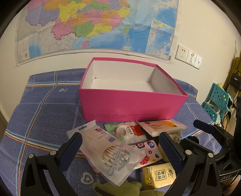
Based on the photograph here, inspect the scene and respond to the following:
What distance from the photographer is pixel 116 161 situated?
13.6 centimetres

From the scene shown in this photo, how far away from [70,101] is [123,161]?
254mm

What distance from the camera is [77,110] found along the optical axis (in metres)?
0.261

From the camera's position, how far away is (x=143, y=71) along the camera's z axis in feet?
1.317

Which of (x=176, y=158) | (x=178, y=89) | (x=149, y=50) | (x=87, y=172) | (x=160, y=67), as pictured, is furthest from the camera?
(x=160, y=67)

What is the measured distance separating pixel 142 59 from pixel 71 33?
35.6 centimetres

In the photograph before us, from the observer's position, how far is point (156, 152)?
16.9 cm

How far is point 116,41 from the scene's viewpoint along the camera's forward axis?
329mm

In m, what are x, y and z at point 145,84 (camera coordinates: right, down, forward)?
(0.120, -0.099, 0.427)

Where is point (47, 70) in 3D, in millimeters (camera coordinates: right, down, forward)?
(-389, -187, 353)

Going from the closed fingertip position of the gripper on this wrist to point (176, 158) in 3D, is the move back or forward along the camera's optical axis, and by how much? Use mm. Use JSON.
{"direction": "back", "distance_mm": 68}

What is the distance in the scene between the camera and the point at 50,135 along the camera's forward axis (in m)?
0.179

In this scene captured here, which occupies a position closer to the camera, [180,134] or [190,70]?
[180,134]

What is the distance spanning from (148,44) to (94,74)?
0.287m

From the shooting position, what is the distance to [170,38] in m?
0.321

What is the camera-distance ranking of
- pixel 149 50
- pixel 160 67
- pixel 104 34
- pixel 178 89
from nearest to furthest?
pixel 178 89, pixel 104 34, pixel 149 50, pixel 160 67

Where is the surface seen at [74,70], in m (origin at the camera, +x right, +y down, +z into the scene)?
(-0.211, -0.160, 0.368)

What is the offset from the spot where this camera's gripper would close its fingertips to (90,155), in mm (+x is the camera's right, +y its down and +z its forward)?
(-56, 56, 13)

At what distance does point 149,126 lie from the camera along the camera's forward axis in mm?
219

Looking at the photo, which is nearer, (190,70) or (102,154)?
(102,154)

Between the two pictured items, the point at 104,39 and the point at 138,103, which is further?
the point at 104,39

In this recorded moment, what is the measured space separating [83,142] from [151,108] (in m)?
0.182

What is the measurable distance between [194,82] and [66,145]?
0.744m

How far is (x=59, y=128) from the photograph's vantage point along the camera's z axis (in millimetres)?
202

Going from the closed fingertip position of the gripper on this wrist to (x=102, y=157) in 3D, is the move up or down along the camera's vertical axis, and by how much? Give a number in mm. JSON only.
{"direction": "down", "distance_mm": 55}

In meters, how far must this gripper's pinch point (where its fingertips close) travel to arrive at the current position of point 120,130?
0.091

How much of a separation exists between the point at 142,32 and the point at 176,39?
0.187 meters
